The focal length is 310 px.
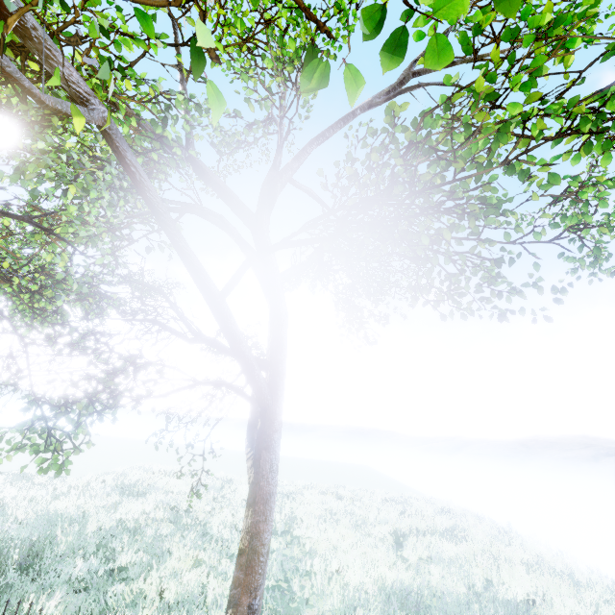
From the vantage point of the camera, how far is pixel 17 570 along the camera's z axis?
35.7 ft

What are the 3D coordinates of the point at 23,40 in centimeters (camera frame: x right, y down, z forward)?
(-229, -215, 248)

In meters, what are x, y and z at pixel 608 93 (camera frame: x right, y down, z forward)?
(3.04, -2.16, 3.10)

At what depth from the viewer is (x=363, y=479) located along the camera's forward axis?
4766 cm

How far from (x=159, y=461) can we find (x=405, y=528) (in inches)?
1384

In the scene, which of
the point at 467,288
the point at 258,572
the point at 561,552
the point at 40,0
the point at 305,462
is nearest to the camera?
the point at 40,0

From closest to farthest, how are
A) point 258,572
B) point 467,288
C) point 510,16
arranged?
point 510,16
point 467,288
point 258,572

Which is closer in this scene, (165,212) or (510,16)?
(510,16)

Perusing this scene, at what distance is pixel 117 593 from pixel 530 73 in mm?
16704

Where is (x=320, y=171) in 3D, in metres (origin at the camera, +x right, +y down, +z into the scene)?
(0.16, -1.70, 3.86)

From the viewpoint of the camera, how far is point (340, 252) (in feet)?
14.7

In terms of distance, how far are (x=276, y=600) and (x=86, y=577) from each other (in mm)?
7111

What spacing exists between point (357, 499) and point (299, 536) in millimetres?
12556

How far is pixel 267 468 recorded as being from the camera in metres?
5.16

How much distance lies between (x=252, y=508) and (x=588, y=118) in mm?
6379

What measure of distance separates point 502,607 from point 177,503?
20.1 meters

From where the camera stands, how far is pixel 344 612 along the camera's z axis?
11805mm

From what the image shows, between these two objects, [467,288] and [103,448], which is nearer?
[467,288]

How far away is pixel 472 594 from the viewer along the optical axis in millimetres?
13406

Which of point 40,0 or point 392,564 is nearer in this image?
point 40,0

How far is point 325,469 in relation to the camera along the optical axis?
5534cm

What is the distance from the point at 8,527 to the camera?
1420cm

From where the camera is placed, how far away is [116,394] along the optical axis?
675 centimetres
